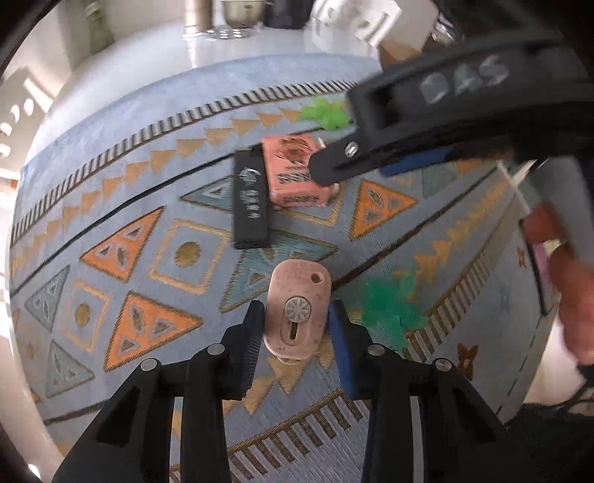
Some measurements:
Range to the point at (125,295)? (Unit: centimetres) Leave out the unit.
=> 11.7
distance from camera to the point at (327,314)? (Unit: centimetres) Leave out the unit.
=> 11.7
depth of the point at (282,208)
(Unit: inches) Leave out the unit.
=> 6.2
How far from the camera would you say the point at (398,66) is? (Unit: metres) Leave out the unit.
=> 0.037
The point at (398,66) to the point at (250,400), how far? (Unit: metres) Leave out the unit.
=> 0.158
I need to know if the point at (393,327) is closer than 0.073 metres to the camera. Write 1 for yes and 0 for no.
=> 0
